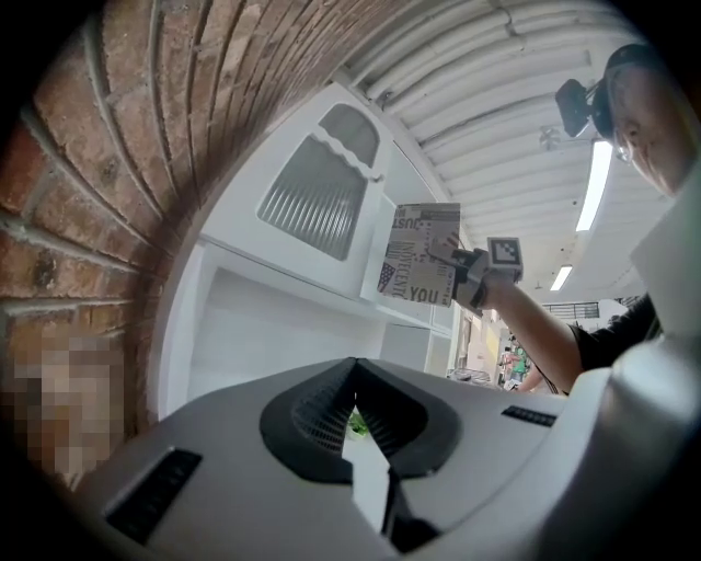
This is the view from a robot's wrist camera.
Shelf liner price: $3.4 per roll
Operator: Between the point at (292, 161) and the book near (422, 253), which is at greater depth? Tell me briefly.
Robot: The book near (422, 253) is the more distant one.
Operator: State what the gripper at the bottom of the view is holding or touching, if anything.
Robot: The gripper at the bottom doesn't appear to be holding anything.
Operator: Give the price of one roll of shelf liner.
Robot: $3.4
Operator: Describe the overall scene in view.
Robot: A wide fisheye view shows a white cabinet with a ribbed glass panel beside a brick wall, under a white ceiling with long lights. A person wearing gear on their head reaches out with a gripper-like device on their hand, next to a flat, text-covered item. Dark gripper jaws fill the bottom of the view.
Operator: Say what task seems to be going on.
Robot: Placing or removing a printed item at a cabinet
